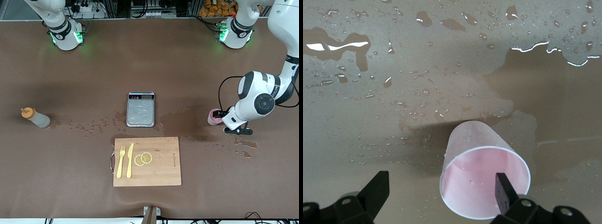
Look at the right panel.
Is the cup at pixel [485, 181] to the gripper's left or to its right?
right
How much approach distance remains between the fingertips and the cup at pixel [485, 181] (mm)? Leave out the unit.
34
